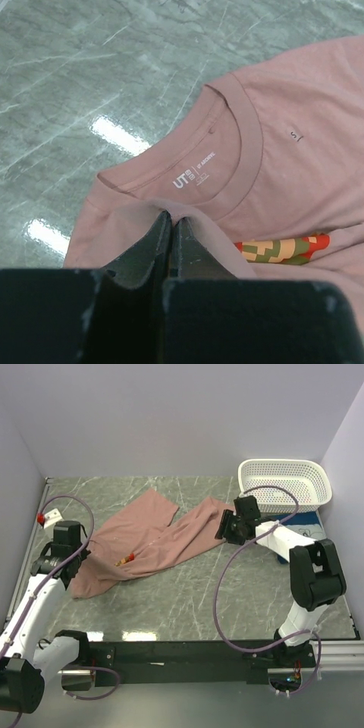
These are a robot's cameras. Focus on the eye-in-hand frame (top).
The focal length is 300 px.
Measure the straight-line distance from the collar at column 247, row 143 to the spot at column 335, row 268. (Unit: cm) 16.0 cm
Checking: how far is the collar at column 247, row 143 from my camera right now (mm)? 303 mm
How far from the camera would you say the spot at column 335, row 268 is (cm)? 31.0 cm
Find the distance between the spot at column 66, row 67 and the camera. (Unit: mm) 288 mm
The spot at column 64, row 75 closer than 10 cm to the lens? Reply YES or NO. NO
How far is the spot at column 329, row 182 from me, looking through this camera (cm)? 31.6 cm
